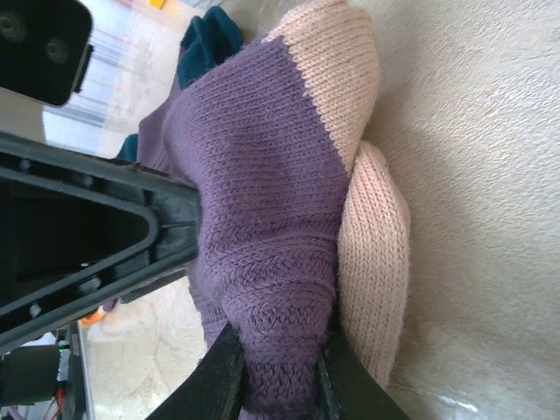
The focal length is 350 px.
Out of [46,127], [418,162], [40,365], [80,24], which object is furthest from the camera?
[46,127]

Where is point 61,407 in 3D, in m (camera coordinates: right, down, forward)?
(-0.236, 0.218, 0.373)

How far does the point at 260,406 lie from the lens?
70mm

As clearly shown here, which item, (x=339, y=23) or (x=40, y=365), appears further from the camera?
(x=40, y=365)

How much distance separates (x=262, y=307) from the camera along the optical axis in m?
0.07

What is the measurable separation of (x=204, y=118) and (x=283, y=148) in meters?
0.02

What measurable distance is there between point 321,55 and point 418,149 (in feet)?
0.12

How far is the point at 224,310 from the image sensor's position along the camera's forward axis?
8.0 cm

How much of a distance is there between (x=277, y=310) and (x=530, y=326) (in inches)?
1.98

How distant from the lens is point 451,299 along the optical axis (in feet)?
0.26

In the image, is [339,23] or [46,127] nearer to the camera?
[339,23]

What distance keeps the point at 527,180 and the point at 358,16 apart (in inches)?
2.15

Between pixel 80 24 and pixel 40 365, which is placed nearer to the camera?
pixel 80 24

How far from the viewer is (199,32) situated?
0.18 meters

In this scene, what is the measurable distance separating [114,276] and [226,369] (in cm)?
4.2

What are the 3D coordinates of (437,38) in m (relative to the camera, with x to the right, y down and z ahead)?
(0.044, -0.047, 0.095)

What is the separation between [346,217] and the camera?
3.30 inches

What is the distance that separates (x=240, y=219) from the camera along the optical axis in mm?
79

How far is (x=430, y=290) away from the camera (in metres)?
0.09

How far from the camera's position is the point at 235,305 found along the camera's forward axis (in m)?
0.08

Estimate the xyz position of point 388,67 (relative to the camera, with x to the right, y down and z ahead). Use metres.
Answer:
(0.035, -0.044, 0.108)

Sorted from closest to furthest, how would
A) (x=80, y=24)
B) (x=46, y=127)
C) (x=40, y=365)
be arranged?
(x=80, y=24) → (x=40, y=365) → (x=46, y=127)

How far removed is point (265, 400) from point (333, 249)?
36 millimetres
